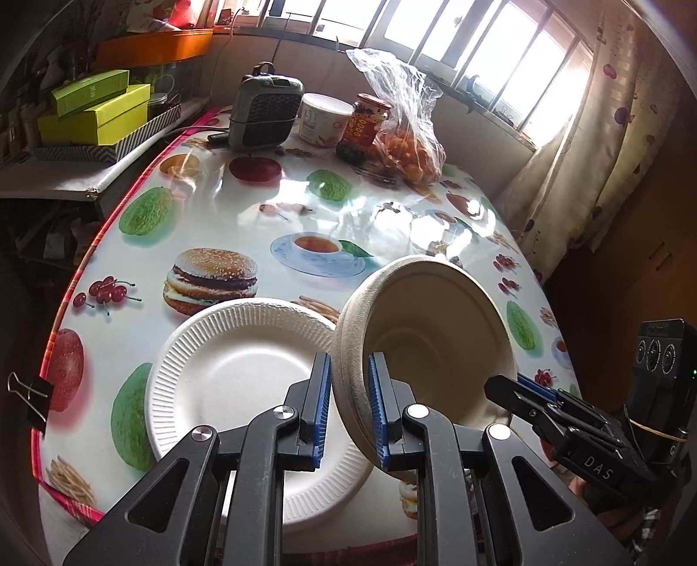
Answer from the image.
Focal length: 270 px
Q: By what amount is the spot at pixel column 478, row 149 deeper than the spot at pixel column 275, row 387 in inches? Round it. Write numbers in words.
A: twenty inches
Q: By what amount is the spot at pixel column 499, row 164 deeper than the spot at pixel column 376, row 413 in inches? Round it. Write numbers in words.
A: twenty-five inches
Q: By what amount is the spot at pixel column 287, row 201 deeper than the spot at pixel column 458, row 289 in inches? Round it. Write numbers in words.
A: seven inches
